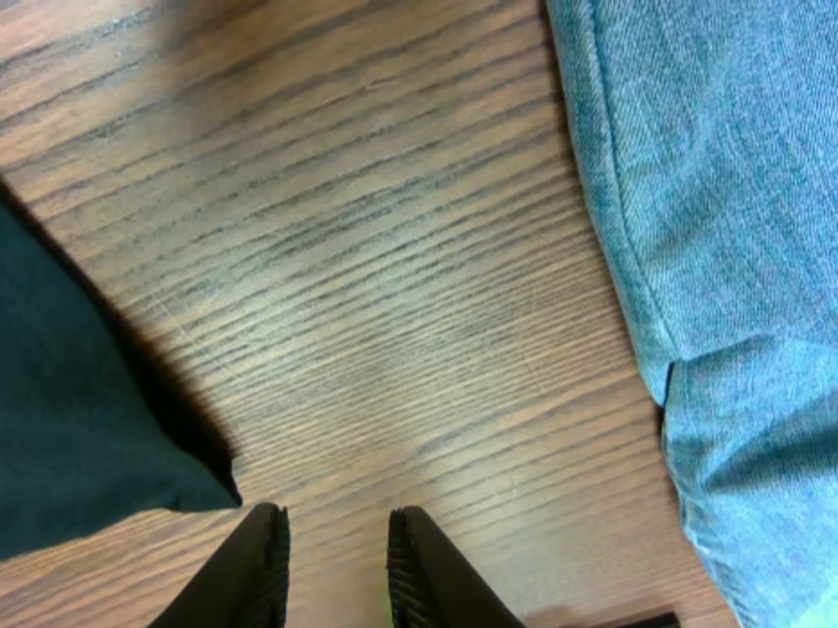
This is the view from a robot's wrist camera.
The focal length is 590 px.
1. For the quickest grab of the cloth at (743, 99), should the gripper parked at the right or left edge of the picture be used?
Right.
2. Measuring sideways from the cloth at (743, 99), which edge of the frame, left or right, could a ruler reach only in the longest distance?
Left.
